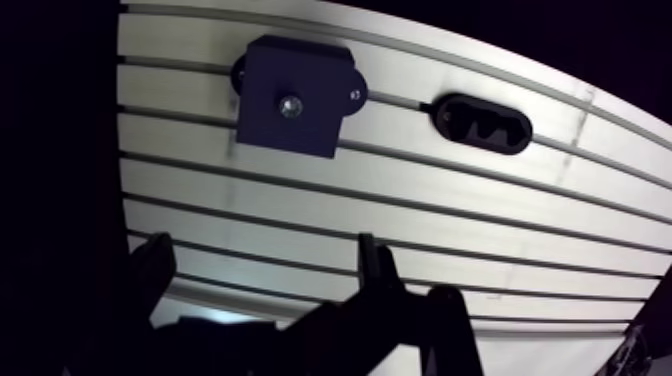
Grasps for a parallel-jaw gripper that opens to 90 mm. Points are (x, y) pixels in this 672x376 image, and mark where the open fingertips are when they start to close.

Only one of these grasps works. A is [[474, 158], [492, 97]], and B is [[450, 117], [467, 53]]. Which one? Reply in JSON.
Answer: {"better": "A", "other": "finger_hits_object"}

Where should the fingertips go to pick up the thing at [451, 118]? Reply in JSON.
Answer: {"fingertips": [[474, 157], [494, 98]]}

